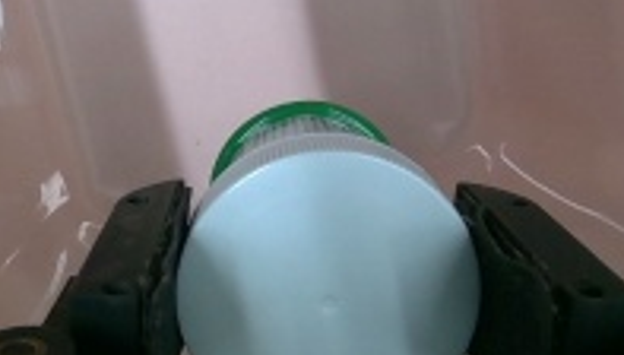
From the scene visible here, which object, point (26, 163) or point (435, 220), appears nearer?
point (435, 220)

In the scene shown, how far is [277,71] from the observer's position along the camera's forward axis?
244mm

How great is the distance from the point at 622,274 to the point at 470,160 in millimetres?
121

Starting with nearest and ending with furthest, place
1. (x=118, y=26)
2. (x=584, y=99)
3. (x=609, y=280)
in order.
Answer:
(x=609, y=280) → (x=584, y=99) → (x=118, y=26)

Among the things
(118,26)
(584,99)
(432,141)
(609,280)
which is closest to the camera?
(609,280)

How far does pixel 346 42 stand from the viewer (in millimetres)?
245

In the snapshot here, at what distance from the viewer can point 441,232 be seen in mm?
82

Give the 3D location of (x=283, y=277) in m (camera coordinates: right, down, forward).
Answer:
(-0.003, 0.012, 0.081)

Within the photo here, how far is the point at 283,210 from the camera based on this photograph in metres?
0.079

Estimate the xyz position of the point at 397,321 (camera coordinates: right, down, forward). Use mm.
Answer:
(10, 17, 84)

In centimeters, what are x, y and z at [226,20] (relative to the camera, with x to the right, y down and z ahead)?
(-3.0, -5.4, 23.8)

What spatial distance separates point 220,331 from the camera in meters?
0.084

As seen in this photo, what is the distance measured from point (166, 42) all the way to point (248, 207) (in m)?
0.171

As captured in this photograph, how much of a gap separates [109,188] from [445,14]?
135mm

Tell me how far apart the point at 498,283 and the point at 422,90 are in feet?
0.583

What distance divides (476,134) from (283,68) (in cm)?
7.6

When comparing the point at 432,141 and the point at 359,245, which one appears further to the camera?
the point at 432,141

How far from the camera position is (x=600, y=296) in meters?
0.070

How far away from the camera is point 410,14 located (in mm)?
246

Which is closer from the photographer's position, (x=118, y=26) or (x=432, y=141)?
(x=118, y=26)

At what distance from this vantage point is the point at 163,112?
242 mm

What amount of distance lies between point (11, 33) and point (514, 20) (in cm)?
17.6

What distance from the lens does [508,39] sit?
252mm
